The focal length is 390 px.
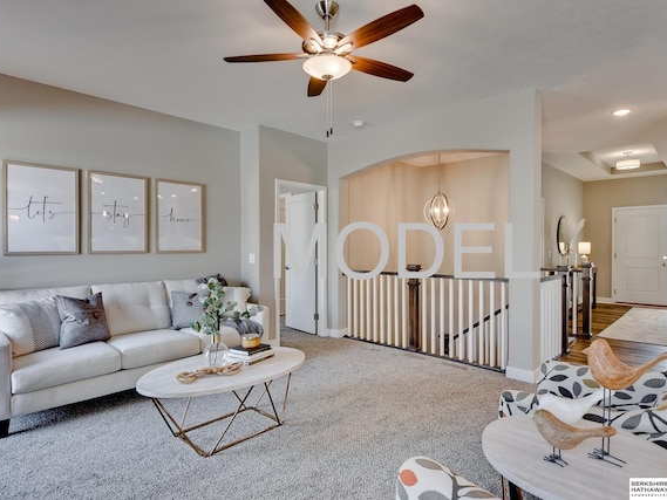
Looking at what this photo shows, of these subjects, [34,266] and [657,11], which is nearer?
[657,11]

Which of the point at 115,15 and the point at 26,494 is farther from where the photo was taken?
the point at 115,15

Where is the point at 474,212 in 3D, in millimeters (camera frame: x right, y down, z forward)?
(2418, -643, 6666)

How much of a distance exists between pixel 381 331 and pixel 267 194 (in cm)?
231

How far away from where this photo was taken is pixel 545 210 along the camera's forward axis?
22.2 feet

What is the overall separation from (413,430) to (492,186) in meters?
4.87

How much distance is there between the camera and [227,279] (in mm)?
4925

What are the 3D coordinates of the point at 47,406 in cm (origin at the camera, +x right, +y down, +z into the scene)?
(-201, 110, 277)

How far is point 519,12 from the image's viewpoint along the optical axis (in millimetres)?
2375

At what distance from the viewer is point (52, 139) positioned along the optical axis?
3.58 meters

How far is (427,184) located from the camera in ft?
23.6

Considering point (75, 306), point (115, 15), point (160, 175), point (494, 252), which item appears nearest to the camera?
point (115, 15)

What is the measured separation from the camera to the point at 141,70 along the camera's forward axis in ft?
10.6

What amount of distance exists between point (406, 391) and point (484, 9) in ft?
9.50

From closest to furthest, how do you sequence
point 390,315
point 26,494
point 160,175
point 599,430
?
point 599,430 → point 26,494 → point 160,175 → point 390,315

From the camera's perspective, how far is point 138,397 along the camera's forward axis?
3.32m

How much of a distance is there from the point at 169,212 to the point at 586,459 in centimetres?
421

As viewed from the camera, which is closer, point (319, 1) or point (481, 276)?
point (319, 1)

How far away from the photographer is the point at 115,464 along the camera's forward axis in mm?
2303

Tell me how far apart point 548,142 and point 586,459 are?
508 centimetres

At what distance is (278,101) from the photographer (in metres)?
3.92

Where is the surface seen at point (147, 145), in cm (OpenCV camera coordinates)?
(-199, -111, 419)

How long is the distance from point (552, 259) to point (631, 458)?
6.62 metres
